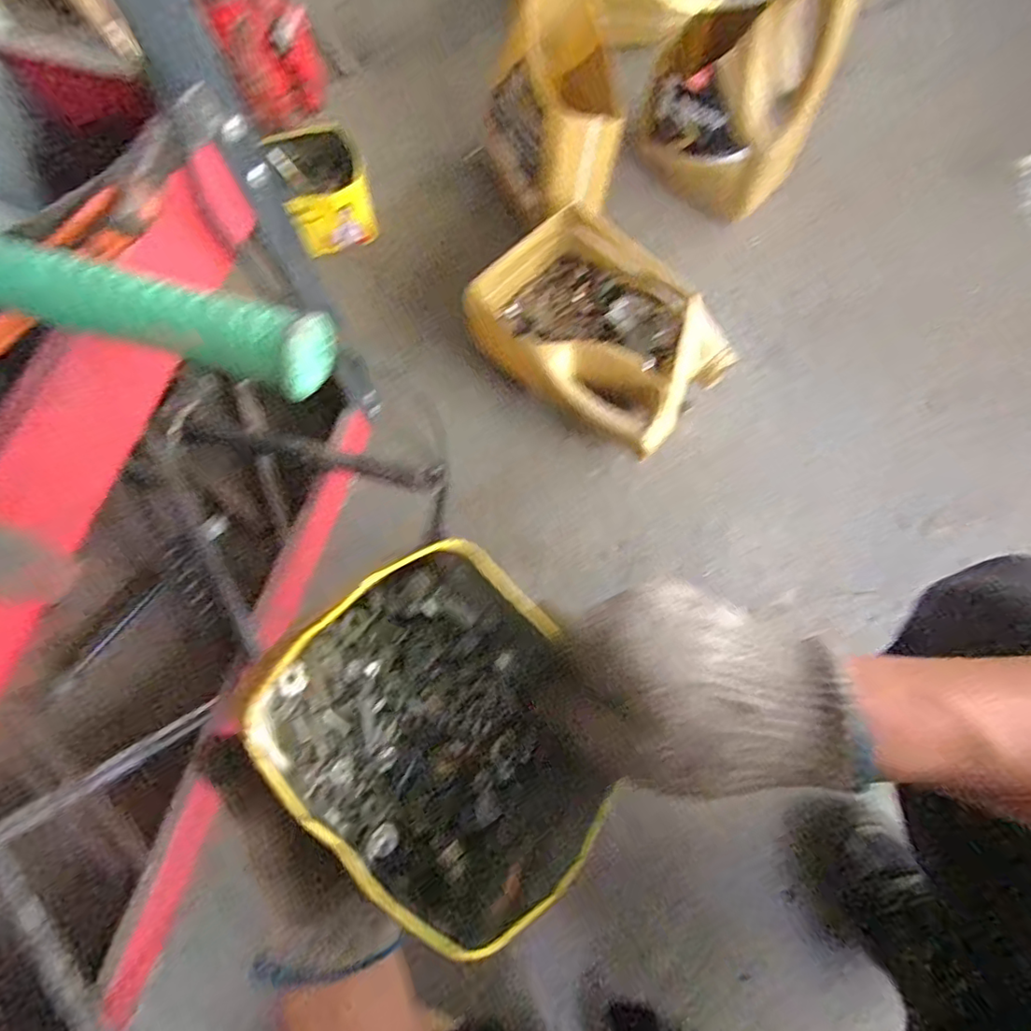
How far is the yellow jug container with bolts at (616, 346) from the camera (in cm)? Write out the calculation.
Opposite edges: (486, 267), (675, 427)
Actual span ~ 30.8 cm
Apparent span = sqrt((675 - 486)**2 + (427 - 267)**2) = 248 px
Focal length ~ 570 px
Depth = focal length * actual span / apparent span = 570 * 30.8 / 248 = 70.8 cm
